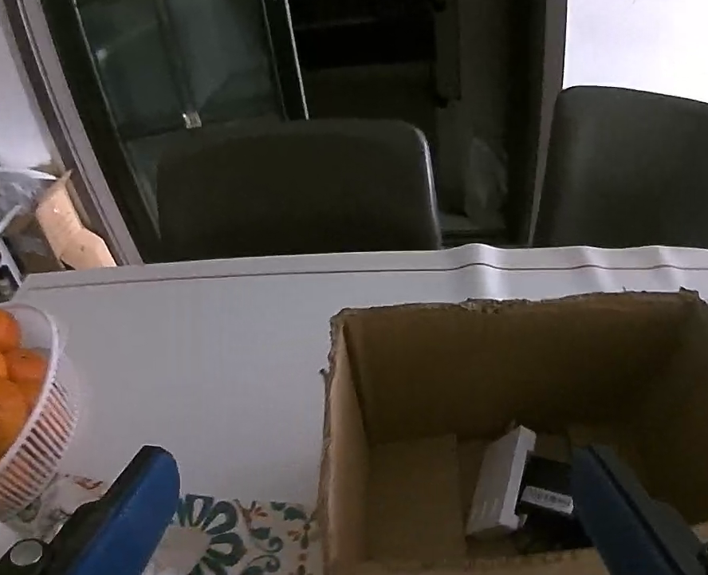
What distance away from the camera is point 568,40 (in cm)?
107.4

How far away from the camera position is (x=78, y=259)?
156.4cm

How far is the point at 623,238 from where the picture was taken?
66.1 cm

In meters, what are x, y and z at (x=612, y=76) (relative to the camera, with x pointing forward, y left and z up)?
(1.123, -0.700, 0.590)

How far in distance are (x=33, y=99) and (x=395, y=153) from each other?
1.401 metres

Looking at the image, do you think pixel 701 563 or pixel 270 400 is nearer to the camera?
pixel 701 563

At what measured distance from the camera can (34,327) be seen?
460mm

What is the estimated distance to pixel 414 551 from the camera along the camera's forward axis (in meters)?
0.302

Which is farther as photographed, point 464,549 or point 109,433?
point 109,433

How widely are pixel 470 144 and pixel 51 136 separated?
1.425 m

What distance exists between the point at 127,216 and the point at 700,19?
2.019 m

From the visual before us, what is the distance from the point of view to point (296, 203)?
593 millimetres

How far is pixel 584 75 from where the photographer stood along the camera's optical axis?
3.722ft

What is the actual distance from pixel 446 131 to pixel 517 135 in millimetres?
237

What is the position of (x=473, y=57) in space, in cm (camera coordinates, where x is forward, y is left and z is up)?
(135.6, -35.7, 71.1)

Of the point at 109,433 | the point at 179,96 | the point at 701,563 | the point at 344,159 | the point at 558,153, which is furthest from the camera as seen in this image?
the point at 179,96

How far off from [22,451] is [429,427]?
0.347 m

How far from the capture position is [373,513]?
0.326 meters

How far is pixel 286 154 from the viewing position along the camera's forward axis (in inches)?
22.70

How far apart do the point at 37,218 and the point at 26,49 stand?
563 millimetres

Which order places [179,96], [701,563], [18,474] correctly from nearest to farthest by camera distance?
[701,563], [18,474], [179,96]

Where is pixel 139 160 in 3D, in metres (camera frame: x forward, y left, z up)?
(1.592, 0.763, 0.457)

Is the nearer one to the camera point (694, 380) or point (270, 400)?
point (694, 380)
